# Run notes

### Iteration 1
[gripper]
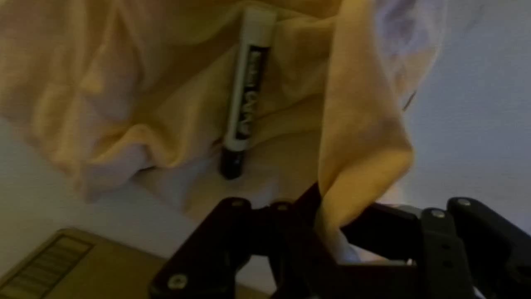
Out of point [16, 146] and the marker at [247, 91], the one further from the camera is point [16, 146].

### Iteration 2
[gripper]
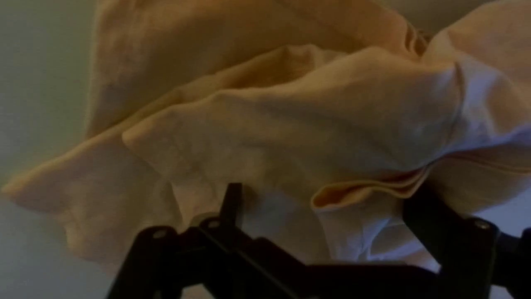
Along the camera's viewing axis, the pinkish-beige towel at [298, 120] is 12 centimetres out.
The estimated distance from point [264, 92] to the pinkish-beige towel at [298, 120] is 2 centimetres.
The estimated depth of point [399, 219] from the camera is 15 centimetres.

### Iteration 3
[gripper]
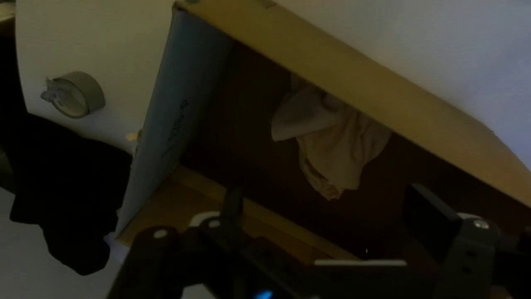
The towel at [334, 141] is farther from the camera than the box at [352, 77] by 21 centimetres.
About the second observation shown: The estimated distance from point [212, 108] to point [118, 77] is 5 centimetres.
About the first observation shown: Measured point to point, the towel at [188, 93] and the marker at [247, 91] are 4 centimetres apart.
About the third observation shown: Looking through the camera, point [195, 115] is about 53 centimetres away.
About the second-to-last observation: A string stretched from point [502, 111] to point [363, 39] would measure 6 centimetres.
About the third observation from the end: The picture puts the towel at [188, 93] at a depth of 21 centimetres.
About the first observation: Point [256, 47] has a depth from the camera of 18 centimetres.
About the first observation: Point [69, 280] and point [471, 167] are 34 centimetres apart.
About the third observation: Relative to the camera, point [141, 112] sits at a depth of 66 centimetres.
